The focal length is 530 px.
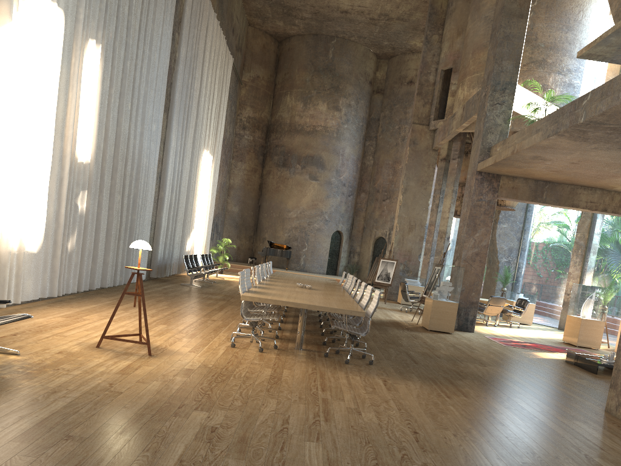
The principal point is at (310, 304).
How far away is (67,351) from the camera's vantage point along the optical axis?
5.75 meters

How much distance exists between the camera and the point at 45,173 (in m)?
8.07

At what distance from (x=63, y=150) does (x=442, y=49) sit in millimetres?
15090

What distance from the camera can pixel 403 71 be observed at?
26.1 metres

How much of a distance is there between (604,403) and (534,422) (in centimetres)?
213

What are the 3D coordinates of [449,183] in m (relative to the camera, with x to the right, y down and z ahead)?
(4.89, -4.29, 18.81)

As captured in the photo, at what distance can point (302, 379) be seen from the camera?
5.98 metres

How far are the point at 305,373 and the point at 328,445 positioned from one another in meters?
2.28

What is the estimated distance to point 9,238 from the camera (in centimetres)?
723

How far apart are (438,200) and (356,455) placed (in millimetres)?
18035

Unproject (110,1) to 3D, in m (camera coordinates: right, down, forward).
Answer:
(-3.54, -5.38, 9.44)

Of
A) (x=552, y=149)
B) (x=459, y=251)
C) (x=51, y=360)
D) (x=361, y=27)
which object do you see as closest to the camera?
(x=51, y=360)

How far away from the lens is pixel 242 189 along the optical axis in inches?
1045

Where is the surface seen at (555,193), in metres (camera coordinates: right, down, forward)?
(5.86, -2.66, 12.76)

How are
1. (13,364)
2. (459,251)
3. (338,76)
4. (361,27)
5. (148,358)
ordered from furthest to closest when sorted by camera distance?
(338,76), (361,27), (459,251), (148,358), (13,364)

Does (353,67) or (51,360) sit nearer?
(51,360)

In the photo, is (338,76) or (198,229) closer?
(198,229)

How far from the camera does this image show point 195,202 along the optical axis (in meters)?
18.5

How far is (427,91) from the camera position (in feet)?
63.4

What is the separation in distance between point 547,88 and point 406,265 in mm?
7362

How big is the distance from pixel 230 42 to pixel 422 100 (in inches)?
328

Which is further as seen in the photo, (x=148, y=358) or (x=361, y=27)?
(x=361, y=27)

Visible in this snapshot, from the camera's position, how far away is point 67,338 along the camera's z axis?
20.9ft
